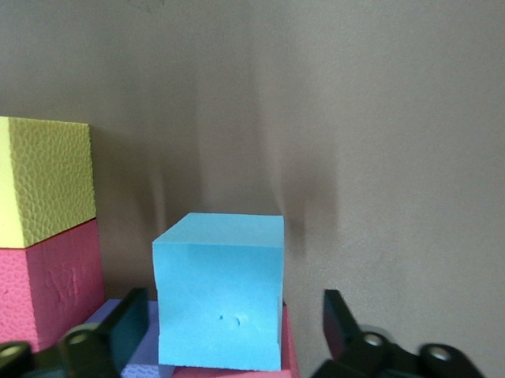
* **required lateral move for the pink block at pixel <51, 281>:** Left.
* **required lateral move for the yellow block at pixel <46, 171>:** Left.
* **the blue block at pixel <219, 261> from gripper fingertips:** 4.9 centimeters.
